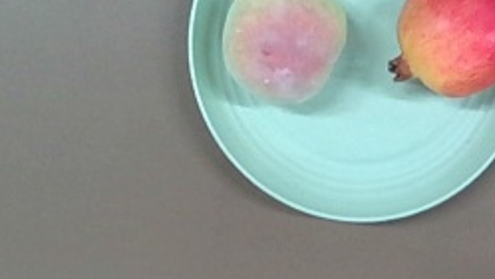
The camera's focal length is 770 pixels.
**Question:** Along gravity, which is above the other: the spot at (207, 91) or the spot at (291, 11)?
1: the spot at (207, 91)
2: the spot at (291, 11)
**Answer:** 2

